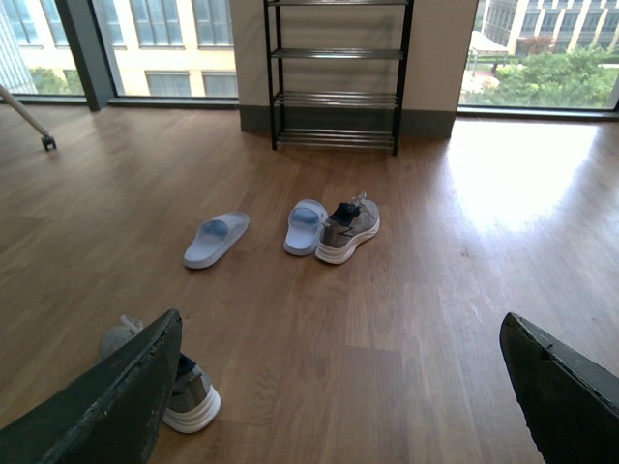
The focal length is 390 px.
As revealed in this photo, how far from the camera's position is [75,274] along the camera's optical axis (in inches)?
36.15

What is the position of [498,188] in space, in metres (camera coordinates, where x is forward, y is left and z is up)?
(1.306, -0.643, 0.166)

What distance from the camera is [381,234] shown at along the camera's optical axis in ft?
3.477

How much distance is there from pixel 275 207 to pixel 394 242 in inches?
15.16

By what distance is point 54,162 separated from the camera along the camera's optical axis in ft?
4.879

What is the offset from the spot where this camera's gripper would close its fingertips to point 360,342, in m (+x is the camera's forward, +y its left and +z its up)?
(0.638, -0.089, -0.181)

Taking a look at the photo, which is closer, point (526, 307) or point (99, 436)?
point (99, 436)

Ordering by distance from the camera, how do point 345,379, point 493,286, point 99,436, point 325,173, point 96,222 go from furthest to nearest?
point 325,173 > point 96,222 > point 493,286 > point 345,379 > point 99,436

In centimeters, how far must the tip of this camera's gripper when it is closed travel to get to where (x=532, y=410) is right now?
4.8

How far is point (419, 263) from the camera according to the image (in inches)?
37.37

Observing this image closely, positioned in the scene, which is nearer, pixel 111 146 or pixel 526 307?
pixel 526 307

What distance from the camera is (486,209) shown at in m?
1.182

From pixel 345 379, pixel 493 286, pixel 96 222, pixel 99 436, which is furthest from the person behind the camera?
pixel 96 222

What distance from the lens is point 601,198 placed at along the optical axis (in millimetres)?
1246

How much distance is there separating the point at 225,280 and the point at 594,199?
1192 millimetres

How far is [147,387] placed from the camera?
3.17 inches

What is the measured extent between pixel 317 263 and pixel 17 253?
2.540ft

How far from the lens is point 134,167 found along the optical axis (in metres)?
1.457

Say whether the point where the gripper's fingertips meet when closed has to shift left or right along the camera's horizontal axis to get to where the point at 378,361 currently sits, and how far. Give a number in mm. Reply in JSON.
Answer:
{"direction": "right", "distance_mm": 118}

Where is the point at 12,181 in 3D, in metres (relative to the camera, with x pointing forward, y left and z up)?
(1.348, 1.052, 0.196)

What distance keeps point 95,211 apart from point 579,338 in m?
1.283

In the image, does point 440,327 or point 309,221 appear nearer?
point 440,327

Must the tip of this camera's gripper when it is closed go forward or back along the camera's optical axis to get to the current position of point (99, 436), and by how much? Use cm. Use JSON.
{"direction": "back", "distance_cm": 3.4}

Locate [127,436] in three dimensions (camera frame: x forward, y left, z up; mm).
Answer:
(75, 36, -39)

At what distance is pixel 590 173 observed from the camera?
1.411 m

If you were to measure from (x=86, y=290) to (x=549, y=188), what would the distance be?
1.427 meters

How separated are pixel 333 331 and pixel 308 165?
2.761 ft
